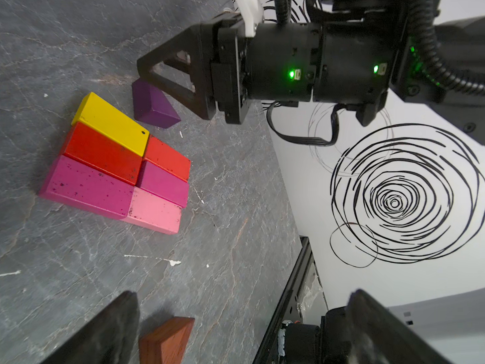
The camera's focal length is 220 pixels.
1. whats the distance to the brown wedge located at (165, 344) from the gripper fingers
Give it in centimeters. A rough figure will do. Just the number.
14
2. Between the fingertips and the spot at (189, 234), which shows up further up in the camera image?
the spot at (189, 234)
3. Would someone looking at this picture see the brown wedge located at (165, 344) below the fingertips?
yes
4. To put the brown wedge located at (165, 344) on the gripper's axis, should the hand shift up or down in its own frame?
down
